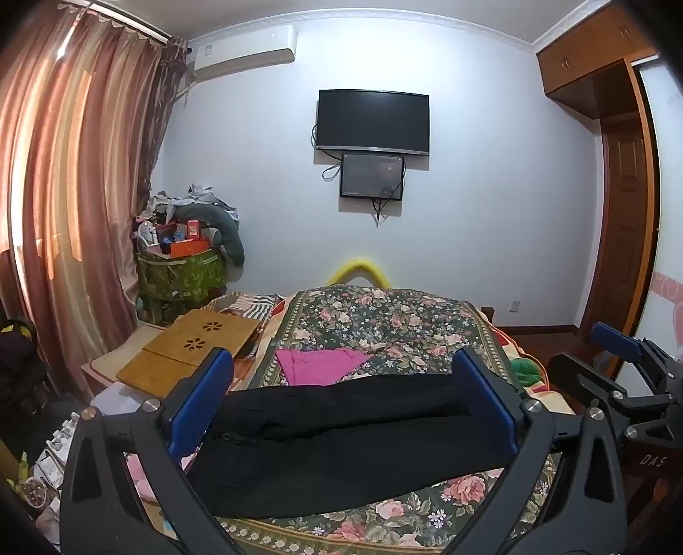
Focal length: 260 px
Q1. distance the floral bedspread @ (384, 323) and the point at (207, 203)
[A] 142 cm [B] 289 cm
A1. A

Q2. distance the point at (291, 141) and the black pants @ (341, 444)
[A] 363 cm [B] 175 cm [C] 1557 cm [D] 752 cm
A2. B

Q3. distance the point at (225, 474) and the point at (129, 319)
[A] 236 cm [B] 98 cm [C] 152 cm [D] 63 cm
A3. C

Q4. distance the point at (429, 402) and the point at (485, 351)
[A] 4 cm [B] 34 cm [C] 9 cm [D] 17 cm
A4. B

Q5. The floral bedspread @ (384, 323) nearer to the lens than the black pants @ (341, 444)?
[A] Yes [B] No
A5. B

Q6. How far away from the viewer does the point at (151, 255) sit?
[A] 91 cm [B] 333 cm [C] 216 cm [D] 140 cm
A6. D

